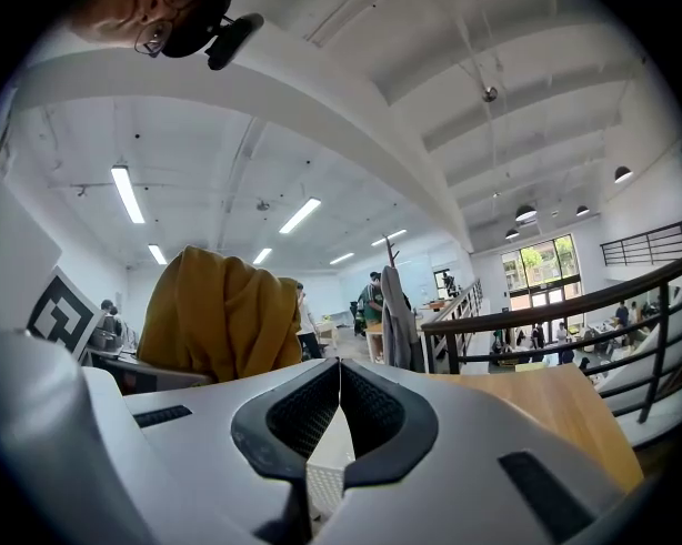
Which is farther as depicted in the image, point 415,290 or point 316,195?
point 415,290

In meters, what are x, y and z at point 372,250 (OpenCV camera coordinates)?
(1.143, -0.805, 5.972)

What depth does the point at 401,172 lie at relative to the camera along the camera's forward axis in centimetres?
114.9

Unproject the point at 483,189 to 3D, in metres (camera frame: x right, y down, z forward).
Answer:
(4.096, -2.414, 3.680)

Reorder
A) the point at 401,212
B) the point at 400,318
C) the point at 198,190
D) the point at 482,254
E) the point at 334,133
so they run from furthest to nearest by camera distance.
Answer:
the point at 482,254
the point at 401,212
the point at 198,190
the point at 400,318
the point at 334,133

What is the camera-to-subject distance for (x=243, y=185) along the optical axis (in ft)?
8.459

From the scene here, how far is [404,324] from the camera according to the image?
1.152 metres

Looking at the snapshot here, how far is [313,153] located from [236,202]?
168.5 centimetres

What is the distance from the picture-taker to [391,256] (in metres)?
1.361

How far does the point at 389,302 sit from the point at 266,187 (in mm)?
2979

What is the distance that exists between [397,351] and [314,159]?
114.02 inches

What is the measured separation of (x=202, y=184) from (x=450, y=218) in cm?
392.2

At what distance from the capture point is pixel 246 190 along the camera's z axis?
2715 millimetres

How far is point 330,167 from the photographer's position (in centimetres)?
268.7

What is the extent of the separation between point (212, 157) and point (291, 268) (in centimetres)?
435.6

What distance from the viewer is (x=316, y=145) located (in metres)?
2.182

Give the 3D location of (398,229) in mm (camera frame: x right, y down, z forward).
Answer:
(1987, -1512, 5580)

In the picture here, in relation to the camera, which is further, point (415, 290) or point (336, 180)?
point (415, 290)

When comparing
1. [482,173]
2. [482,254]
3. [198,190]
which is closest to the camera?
[198,190]

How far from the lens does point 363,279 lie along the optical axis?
6.083m

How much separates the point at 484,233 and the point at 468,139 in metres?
4.649

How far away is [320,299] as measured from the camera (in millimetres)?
6358
